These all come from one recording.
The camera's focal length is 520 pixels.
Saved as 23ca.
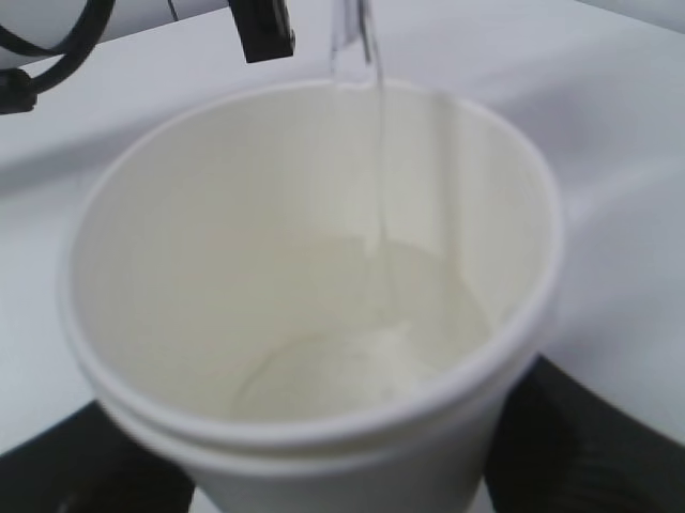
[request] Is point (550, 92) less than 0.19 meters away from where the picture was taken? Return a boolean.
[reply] false
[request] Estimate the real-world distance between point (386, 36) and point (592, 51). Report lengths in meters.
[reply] The segment joining point (386, 36) and point (592, 51) has a length of 0.183 meters.
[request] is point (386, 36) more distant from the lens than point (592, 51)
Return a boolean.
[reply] true
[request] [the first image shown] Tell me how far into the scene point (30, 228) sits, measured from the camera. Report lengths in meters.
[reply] The camera's distance to point (30, 228) comes out to 0.326 meters.
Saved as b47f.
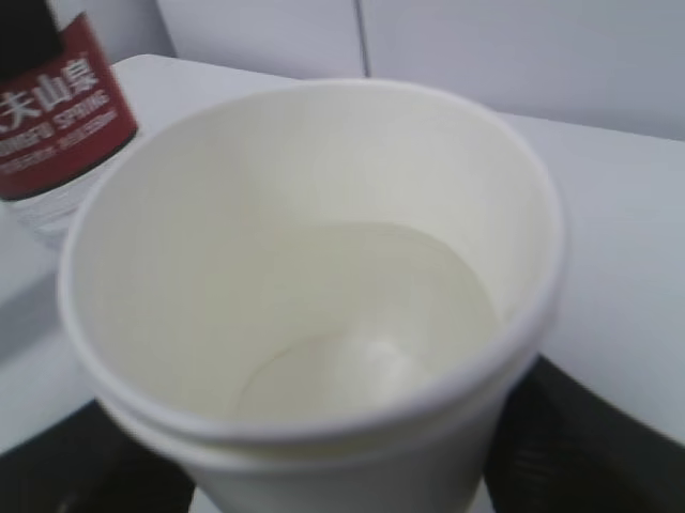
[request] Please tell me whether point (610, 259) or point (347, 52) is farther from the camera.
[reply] Given point (610, 259) and point (347, 52), the farther one from the lens is point (347, 52).
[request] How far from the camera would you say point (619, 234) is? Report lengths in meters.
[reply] From the lens, point (619, 234) is about 0.241 meters away.
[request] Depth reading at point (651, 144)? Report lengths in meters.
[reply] The estimated depth of point (651, 144) from the camera is 0.291 meters.
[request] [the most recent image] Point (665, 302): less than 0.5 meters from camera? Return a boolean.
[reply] true
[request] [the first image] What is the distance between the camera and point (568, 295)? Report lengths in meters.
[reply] The photo places point (568, 295) at a depth of 0.217 meters.
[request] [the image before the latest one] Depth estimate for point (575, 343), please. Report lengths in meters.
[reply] From where the picture was taken, point (575, 343) is about 0.199 meters away.
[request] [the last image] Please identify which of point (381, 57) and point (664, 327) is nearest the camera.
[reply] Looking at point (381, 57) and point (664, 327), the camera sits closer to point (664, 327).
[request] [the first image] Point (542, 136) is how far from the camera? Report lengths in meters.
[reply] The camera sees point (542, 136) at a depth of 0.316 meters.
